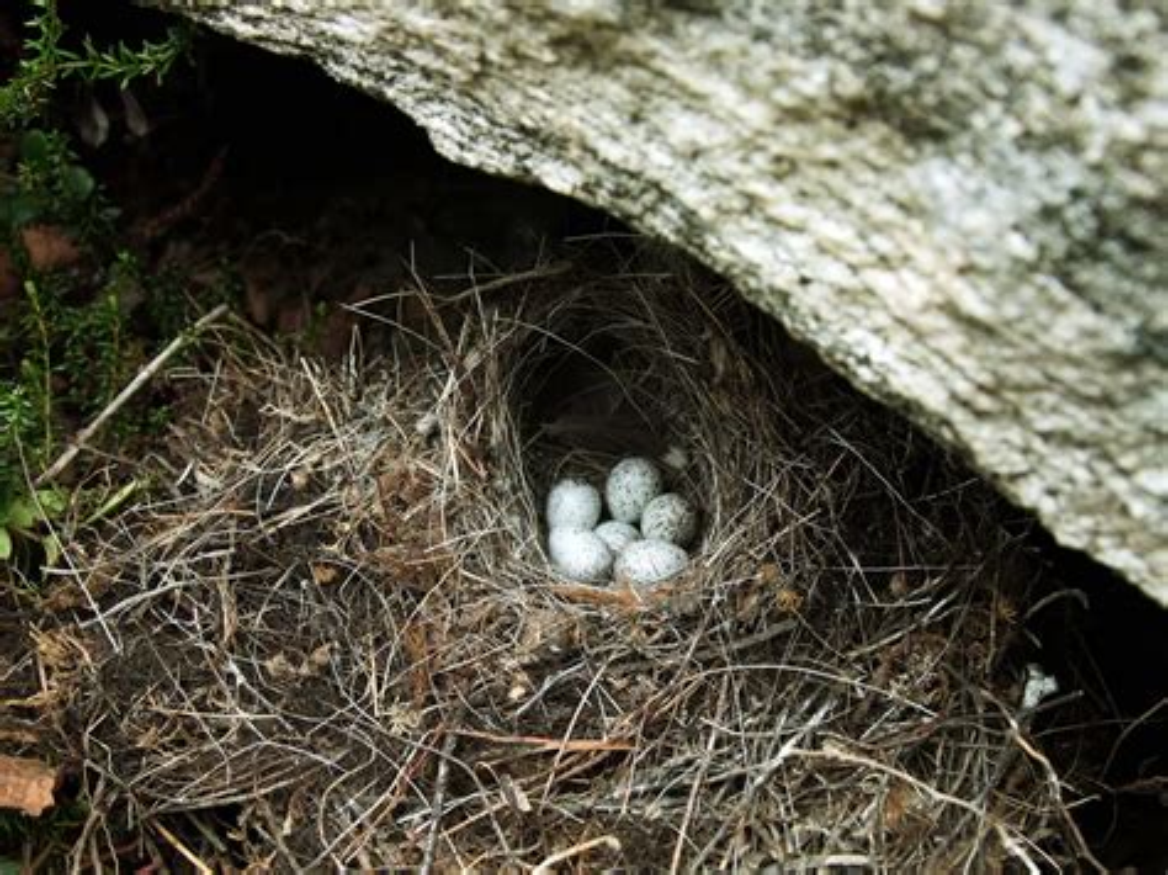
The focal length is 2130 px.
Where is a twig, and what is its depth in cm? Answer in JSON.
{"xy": [126, 395], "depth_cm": 61.1}
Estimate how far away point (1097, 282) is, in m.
0.43
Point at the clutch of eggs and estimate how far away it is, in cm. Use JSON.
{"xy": [622, 531], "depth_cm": 62.6}
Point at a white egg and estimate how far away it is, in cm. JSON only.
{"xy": [649, 563], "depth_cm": 60.3}
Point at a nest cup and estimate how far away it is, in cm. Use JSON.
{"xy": [629, 407], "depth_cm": 64.6}
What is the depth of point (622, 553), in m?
0.61
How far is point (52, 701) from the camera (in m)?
0.56
